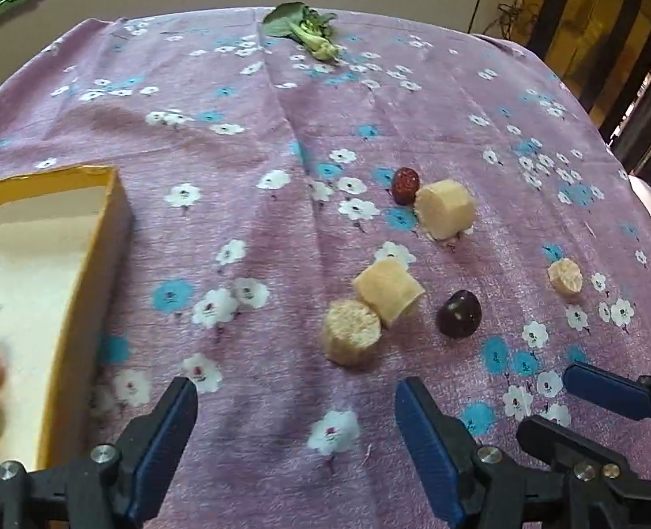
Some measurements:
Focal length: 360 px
Input: What is the distance between the spot at (x=30, y=244) and the spot at (x=227, y=53), measured point to point in millimetres? Roughly is fine. Don't use digits.
Output: three hundred thirty-three millimetres
Input: What is the distance between the spot at (x=123, y=446) and the spot at (x=267, y=356), measured point to point in millimetres? Roughly is fine. Don't use digits.
Output: one hundred seven millimetres
Input: What is the distance between the spot at (x=279, y=7) and the spot at (x=237, y=468), measured point to point in millimetres? Roughly is fine. Don't use digits.
Output: five hundred eighty millimetres
Input: What's nearer the camera in this picture, the spot at (x=279, y=7) or the spot at (x=123, y=446)?
Output: the spot at (x=123, y=446)
Input: Say which is nearer to the lens: the spot at (x=30, y=244) or the spot at (x=237, y=468).
Output: the spot at (x=237, y=468)
Input: how far away is the spot at (x=267, y=356) from the camera in this shot
Use millimetres. Roughly is fine. Don't use digits.
Output: one hundred seventy-five millimetres
Input: what is distance of the spot at (x=227, y=53) to the camera
Use millimetres. Roughly is fine. Don't use digits.
Output: three hundred eighty-five millimetres
